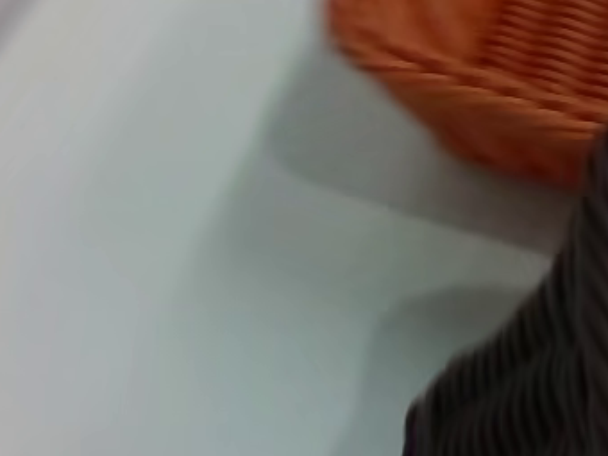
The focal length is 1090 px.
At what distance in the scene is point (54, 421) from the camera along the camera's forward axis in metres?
0.439

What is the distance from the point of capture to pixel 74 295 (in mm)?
467

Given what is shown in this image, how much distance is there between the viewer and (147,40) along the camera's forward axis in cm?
53.9

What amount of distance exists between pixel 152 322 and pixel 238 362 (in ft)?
0.137

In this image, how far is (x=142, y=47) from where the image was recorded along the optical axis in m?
0.537

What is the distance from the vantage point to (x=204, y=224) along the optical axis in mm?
477

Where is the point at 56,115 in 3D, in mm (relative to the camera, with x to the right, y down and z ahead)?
(-114, -52, 520)

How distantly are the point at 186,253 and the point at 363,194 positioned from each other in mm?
80

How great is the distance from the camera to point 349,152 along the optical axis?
1.595ft

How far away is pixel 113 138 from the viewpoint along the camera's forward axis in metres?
0.509

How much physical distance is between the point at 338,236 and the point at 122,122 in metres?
0.121

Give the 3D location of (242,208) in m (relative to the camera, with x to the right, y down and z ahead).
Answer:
(-0.027, -0.009, 0.479)

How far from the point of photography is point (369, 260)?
0.456 meters

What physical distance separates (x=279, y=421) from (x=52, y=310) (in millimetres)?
111

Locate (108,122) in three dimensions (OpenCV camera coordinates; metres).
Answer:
(-0.090, -0.048, 0.514)

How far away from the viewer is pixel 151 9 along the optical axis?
1.803 feet

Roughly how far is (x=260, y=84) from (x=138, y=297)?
0.122 metres

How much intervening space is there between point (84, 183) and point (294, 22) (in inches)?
5.05
